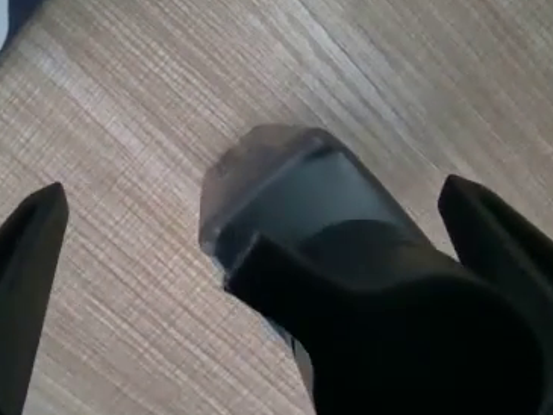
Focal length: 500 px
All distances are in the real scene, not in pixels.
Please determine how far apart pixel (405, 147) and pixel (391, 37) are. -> 4.2 cm
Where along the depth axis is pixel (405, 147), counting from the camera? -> 20.0 cm
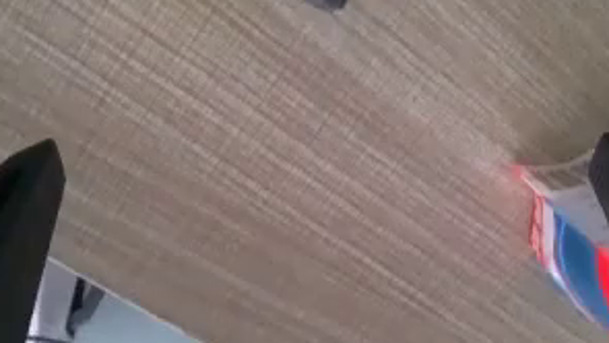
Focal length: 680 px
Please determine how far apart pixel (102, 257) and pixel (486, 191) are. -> 14.8 cm
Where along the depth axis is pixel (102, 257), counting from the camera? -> 24.8 cm
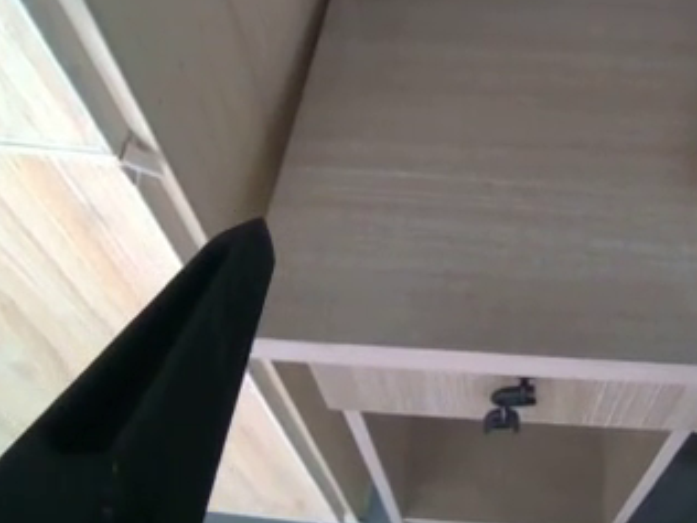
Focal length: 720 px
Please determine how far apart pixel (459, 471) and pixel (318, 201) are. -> 60.1 cm
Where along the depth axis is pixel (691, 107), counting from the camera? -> 50.1 cm
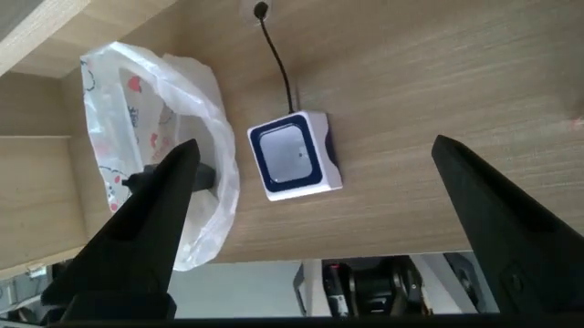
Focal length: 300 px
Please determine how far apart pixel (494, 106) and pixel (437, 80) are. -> 6.7 cm
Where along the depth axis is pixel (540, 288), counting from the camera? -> 6.7 cm
